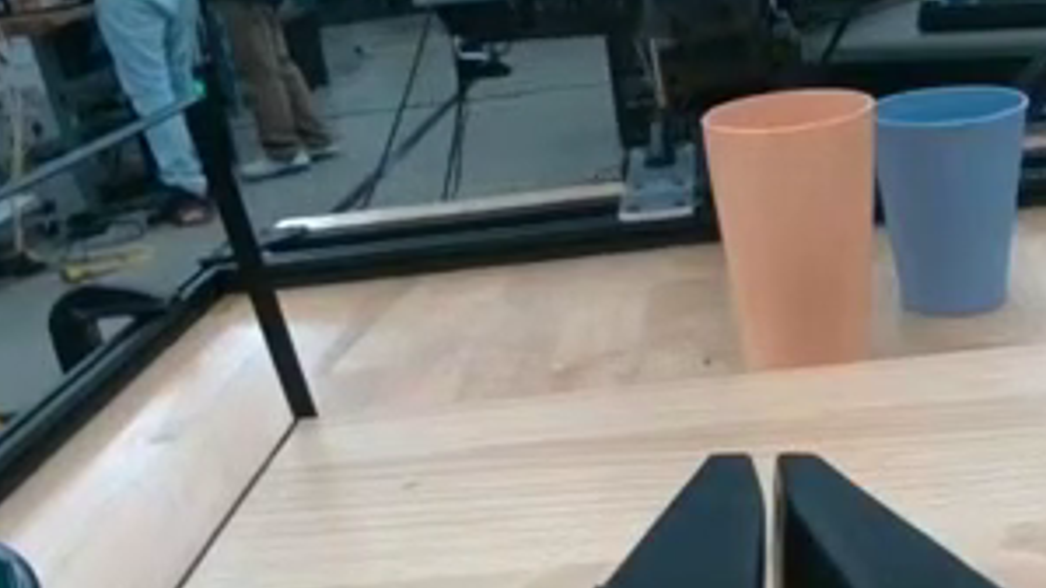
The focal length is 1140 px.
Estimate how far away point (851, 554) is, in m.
0.082
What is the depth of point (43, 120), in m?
4.488
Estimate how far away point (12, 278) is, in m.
4.102
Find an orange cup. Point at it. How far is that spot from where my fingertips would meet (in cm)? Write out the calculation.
Where the fingertips would meet: at (768, 515), depth ≈ 11.0 cm
Orange cup: at (788, 141), depth ≈ 48.5 cm
Ahead = object depth − fingertip depth = 48.5 − 11.0 = 37.5 cm
Right of the fingertips ≈ 4.4 cm
Down from the fingertips ≈ -9.4 cm
Distance = √(ahead² + right² + down²) = √(37.5² + 4.4² + (-9.4)²) = 38.9 cm
